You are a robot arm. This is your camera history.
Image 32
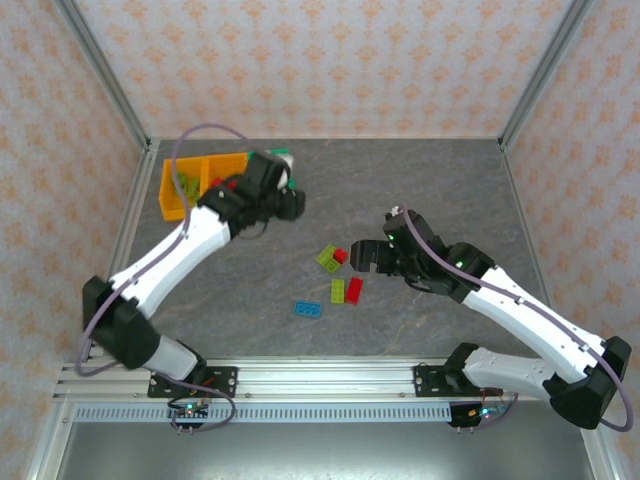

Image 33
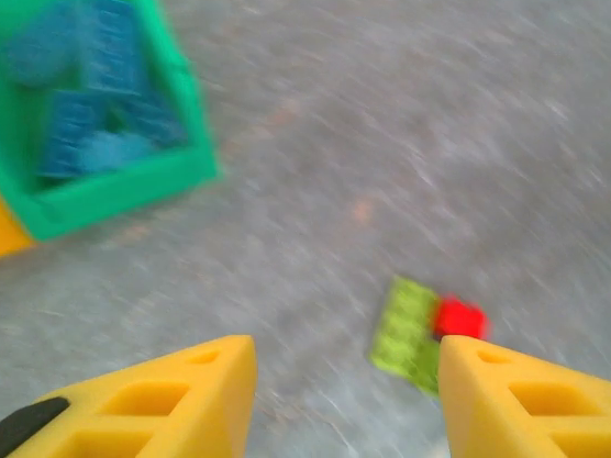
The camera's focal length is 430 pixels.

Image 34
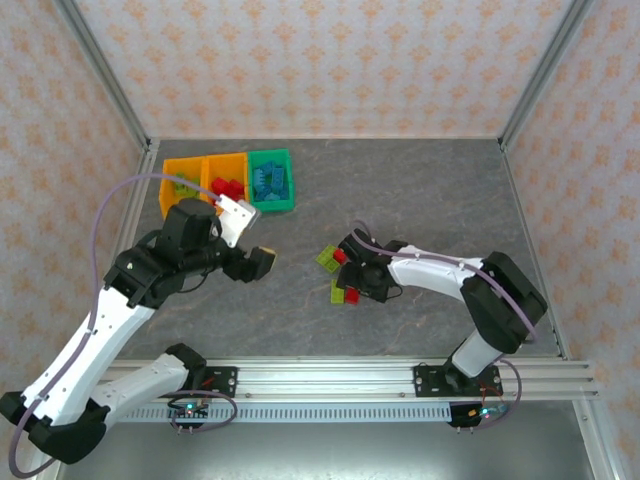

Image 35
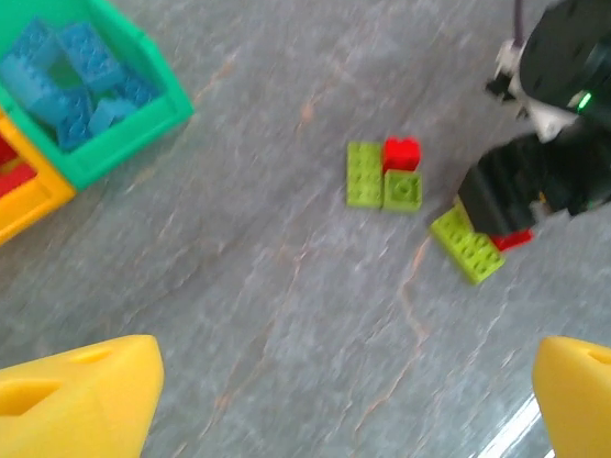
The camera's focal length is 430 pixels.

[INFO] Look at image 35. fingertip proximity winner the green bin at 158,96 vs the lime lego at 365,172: The lime lego.
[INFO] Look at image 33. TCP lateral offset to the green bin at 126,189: Left 13.9 cm.
